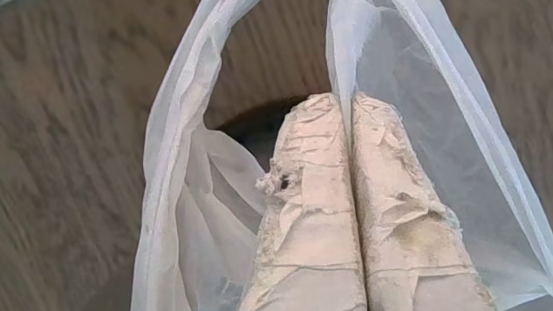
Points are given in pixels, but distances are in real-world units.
What distance is there between the point at (41, 143) and the point at (101, 137)? A rough figure will do.
Answer:
4 cm.
How far from the camera would you say the point at (41, 143) is? A rough figure will do.
Answer:
41 cm.
Depth reading at the point at (23, 208)? A rough figure will do.
Answer:
42 cm.
What's the z-distance of the point at (131, 182) from the camera? A rough figure will do.
Answer:
42 cm.
If you measured straight from the point at (120, 61) to the point at (9, 46) with a ruler, what would you get? A rough figure will do.
Answer:
8 cm.
